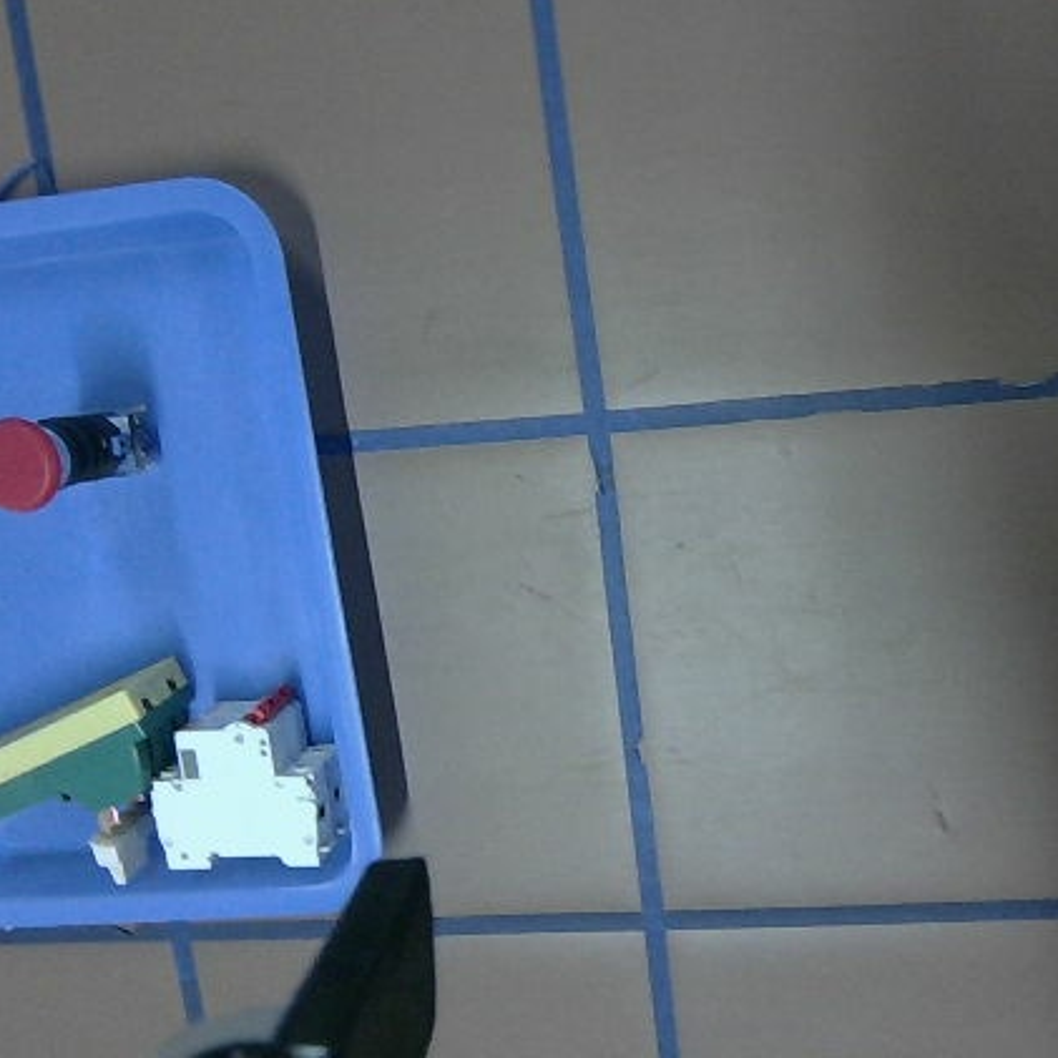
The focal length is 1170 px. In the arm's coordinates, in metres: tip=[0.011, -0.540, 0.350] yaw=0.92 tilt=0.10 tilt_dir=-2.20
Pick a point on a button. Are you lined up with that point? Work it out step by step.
Button: pixel (49, 458)
Where the gripper would land: (805, 493)
Error right in the image ≈ -0.300 m
Error up in the image ≈ 0.029 m
Image right, in the arm's axes = (cos(yaw), sin(yaw)) = (cos(0.92), sin(0.92)) = (0.606, 0.796)
Image up, in the arm's axes = (-sin(yaw), cos(yaw)) = (-0.796, 0.606)
Move = error right × image right + error up × image up = -0.300 × (0.606, 0.796) + 0.029 × (-0.796, 0.606) = (-0.205, -0.221) m
Goal = tip + move = (0.011, -0.540) + (-0.205, -0.221) = (-0.194, -0.761) m
Length of the move = √((-0.205)² + (-0.221)²) = 0.301 m
Lined up (within 0.02 m)? 0.301 ≥ 0.02, so no
